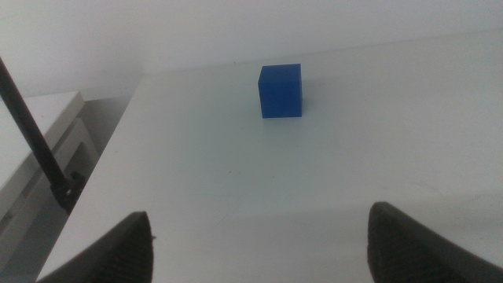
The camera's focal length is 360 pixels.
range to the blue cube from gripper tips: 30 centimeters.
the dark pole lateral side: Left.
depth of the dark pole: 41 centimeters.
